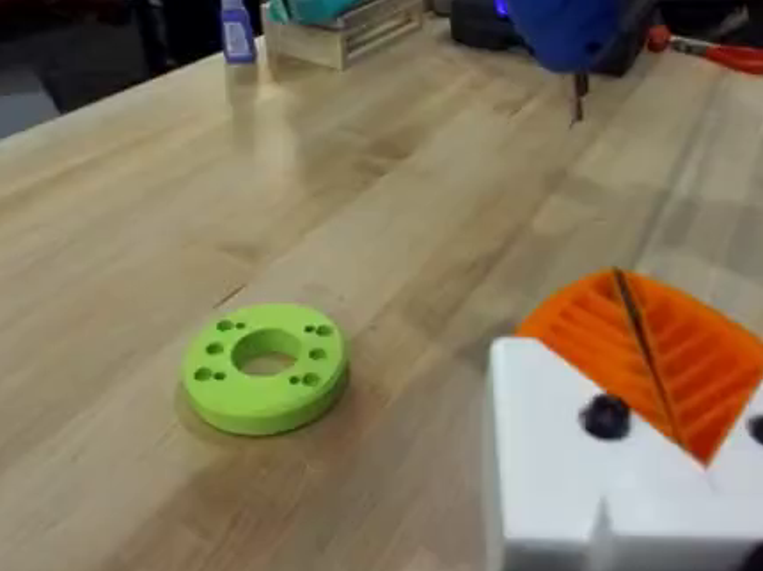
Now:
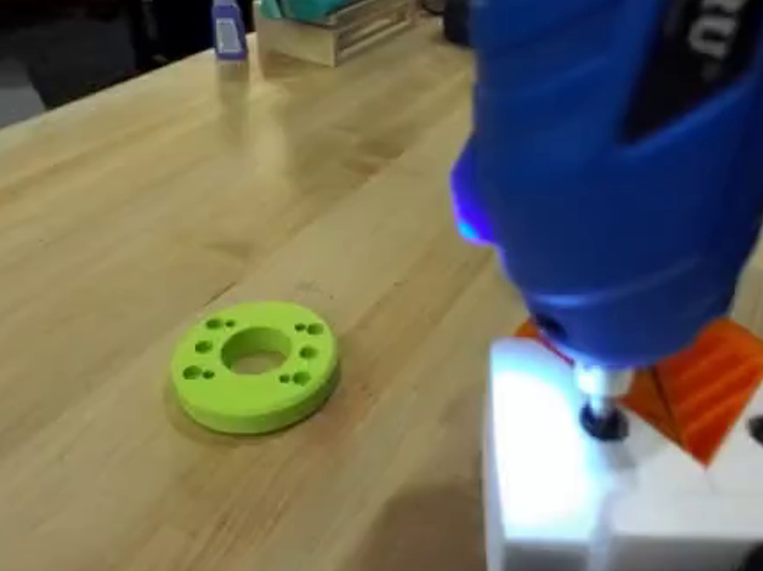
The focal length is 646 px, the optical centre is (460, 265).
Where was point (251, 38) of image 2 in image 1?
[259, 41]
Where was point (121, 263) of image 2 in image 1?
[133, 265]
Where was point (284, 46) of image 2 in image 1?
[292, 50]
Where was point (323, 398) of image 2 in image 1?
[334, 398]
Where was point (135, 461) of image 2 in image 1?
[148, 462]
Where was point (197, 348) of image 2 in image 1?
[208, 350]
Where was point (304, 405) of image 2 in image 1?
[314, 405]
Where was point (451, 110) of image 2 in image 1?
[458, 111]
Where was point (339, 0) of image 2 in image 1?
[347, 3]
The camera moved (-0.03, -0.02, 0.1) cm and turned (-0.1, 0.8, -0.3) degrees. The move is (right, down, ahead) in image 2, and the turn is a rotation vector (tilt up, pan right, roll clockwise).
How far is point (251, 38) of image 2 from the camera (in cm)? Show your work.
In image 1: (259, 41)
Lens distortion: small
With the camera's turn undone = (259, 41) rotated by (0.1, -0.8, 0.3) degrees = (250, 38)
Disparity in x = 250 - 251 = -1 px, too small to triangulate
Estimated depth ~ 80.1 cm
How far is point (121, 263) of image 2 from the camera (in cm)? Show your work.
In image 1: (133, 265)
Lens distortion: small
With the camera's turn undone = (133, 265) rotated by (0.1, -0.8, 0.3) degrees = (122, 262)
Disparity in x = 122 - 121 = 1 px, too small to triangulate
Estimated depth ~ 44.6 cm
